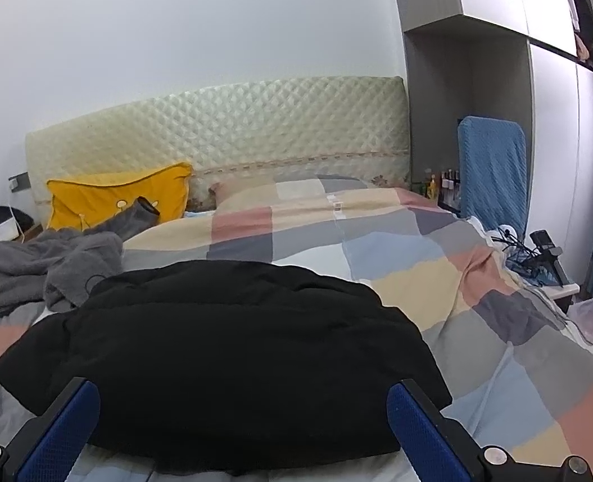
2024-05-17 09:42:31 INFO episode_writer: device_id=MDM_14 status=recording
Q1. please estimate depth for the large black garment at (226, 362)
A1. About 32.6 cm

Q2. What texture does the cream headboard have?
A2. It has a quilted, diamond-like padded texture.

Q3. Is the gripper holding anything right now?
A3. No, nothing gripped

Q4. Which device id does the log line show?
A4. MDM_14

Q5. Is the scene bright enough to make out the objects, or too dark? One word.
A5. Bright

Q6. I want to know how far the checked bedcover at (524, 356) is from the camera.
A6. About 45.5 cm

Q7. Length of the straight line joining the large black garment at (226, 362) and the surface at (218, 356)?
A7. About 1.1 cm

